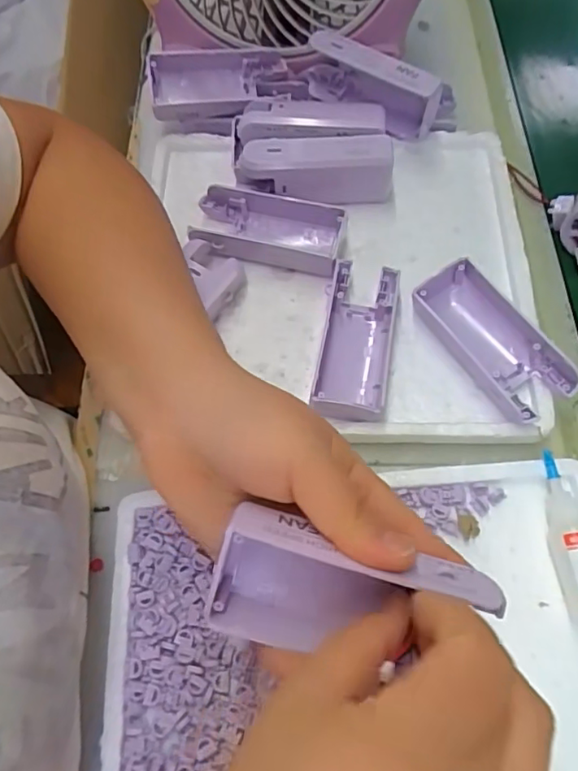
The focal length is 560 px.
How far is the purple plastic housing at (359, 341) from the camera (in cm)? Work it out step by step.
Opposite edges: (350, 261), (330, 418)
Actual size ~ 10.2 cm
Size in pixels = sqrt((350 - 330)**2 + (418 - 261)**2) = 158 px
Distance from the camera = focal length * actual size / size in pixels = 560 * 10.2 / 158 = 36.2 cm
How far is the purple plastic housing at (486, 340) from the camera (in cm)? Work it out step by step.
Opposite edges: (452, 262), (569, 396)
Actual size ~ 11.3 cm
Size in pixels = sqrt((569 - 452)**2 + (396 - 262)**2) = 178 px
Distance from the camera = focal length * actual size / size in pixels = 560 * 11.3 / 178 = 35.6 cm
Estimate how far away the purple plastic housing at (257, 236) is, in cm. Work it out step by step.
Opposite edges: (189, 228), (337, 259)
Actual size ~ 10.8 cm
Size in pixels = sqrt((337 - 189)**2 + (259 - 228)**2) = 151 px
Distance from the camera = focal length * actual size / size in pixels = 560 * 10.8 / 151 = 40.1 cm
